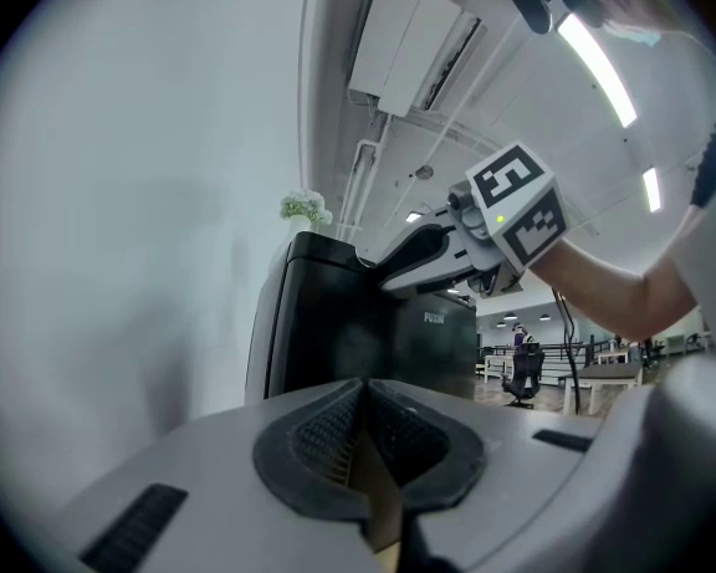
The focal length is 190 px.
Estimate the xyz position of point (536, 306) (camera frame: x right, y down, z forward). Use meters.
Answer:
(4.802, 0.535, 3.878)

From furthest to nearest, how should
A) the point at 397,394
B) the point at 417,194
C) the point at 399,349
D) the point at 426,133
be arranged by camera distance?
the point at 417,194 → the point at 426,133 → the point at 399,349 → the point at 397,394

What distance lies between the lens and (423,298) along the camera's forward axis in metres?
0.258

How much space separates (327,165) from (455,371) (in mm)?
2900

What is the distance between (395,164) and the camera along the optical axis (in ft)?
8.452

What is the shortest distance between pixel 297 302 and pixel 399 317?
0.413ft

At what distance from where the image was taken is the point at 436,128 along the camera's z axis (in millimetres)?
1729

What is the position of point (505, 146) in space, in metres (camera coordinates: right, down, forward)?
(1.848, -1.794, 1.659)

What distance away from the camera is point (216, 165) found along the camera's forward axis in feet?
1.101

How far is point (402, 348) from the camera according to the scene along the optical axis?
225 millimetres

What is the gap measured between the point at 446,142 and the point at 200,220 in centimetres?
291.7

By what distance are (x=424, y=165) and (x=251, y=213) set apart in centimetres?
197.2

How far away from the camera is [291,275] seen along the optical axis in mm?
175

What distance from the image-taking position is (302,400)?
77mm

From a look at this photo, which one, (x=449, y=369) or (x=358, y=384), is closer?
(x=358, y=384)

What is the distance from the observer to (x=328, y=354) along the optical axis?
0.573 ft

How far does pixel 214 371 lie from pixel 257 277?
418 mm

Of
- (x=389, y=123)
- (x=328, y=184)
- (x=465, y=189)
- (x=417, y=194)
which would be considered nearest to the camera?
(x=465, y=189)

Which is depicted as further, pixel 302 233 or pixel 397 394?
pixel 302 233

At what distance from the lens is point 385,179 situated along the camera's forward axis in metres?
2.913

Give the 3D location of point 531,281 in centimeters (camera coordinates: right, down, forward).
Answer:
(476.9, -14.5, 404.6)

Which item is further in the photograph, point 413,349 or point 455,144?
point 455,144

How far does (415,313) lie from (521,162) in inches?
8.04
